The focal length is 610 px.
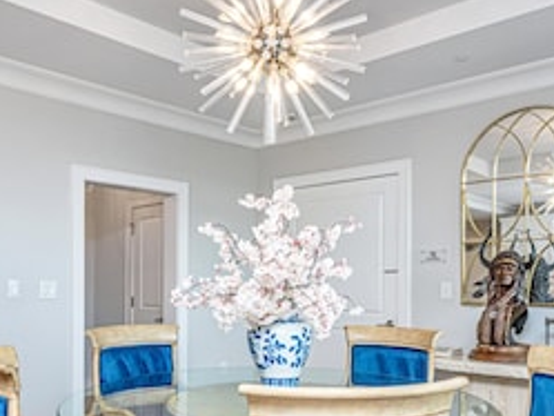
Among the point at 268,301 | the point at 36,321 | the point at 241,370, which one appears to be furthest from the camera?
the point at 36,321

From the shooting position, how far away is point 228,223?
17.8 ft

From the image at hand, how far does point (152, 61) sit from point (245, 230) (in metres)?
2.03

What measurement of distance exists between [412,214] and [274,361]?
8.50 feet

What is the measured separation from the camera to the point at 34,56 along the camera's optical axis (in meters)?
3.85

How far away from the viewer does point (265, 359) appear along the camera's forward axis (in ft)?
7.80

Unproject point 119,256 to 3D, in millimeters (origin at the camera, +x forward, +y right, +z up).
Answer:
(6636, -1774, -571)

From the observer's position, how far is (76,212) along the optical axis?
4.28 m

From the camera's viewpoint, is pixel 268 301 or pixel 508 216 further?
pixel 508 216

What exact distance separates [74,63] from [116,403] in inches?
92.6

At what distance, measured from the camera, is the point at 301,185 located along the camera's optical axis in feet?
17.8

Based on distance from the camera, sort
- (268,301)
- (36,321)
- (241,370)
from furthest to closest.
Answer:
(36,321), (241,370), (268,301)

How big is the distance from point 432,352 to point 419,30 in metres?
1.92

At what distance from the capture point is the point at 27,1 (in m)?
3.23

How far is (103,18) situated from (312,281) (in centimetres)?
215

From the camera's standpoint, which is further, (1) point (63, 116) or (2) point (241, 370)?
(1) point (63, 116)

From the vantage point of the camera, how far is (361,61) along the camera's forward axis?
4.06m

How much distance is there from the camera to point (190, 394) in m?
2.58

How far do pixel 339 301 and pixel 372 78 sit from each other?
2399 millimetres

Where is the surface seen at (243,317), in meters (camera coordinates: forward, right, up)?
(2.35, -0.14, -0.44)

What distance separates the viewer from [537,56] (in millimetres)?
3981

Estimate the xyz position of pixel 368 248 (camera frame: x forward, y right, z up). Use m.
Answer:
(4.96, 0.72, -0.35)
